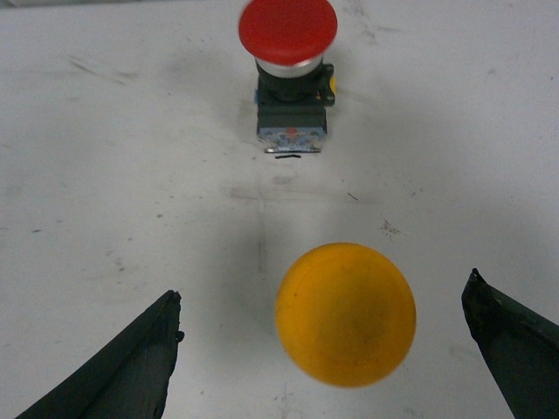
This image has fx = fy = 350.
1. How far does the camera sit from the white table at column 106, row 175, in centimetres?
Depth: 19.7 centimetres.
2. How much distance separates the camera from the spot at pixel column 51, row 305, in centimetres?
About 17.2 centimetres.
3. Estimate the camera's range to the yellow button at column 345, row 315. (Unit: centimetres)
9.0 centimetres, roughly.
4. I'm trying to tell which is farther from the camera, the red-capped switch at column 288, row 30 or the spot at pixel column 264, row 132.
My answer is the spot at pixel column 264, row 132.
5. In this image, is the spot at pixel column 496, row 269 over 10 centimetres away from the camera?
Yes
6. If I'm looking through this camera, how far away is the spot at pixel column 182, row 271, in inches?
6.9 inches, roughly.
